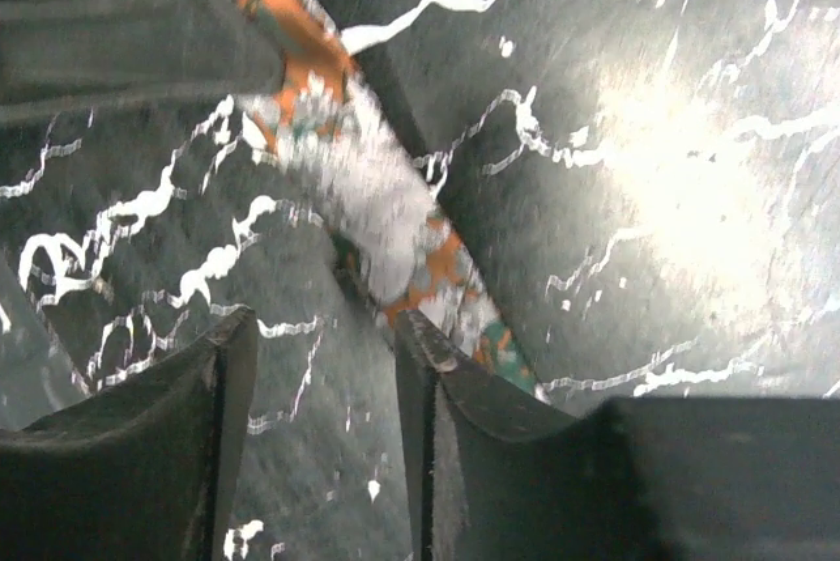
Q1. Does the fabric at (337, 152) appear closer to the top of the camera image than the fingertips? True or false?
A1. true

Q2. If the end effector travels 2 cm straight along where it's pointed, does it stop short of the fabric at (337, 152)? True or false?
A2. true

